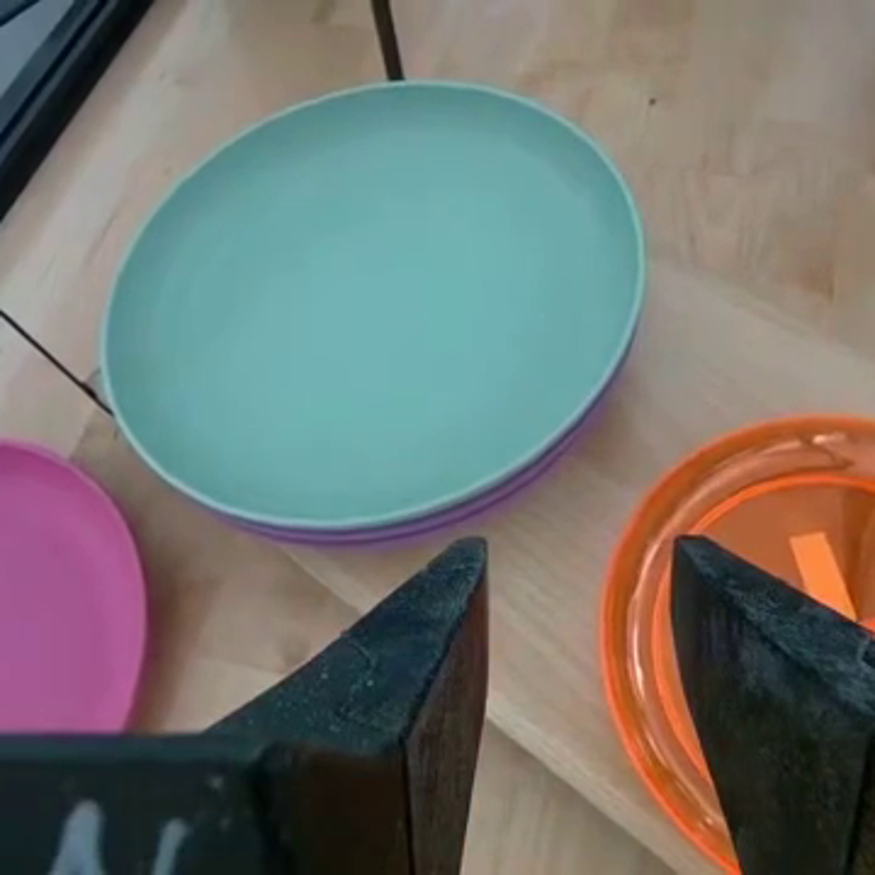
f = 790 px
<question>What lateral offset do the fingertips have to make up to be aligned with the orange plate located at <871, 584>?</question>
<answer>Right by 4.3 inches.</answer>
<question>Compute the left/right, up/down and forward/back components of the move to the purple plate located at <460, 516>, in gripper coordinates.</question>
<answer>Left by 1.1 inches / down by 2.0 inches / forward by 5.1 inches.</answer>
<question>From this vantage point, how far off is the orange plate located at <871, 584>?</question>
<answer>10.2 inches.</answer>
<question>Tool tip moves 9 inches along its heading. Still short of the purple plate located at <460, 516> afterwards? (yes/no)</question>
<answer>No.</answer>
